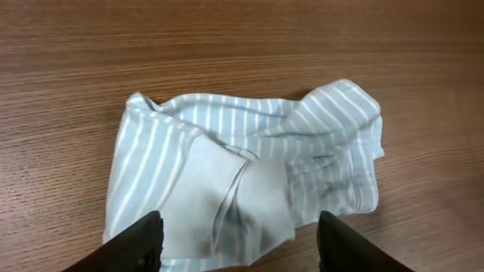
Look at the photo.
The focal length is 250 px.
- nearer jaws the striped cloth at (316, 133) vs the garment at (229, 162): garment
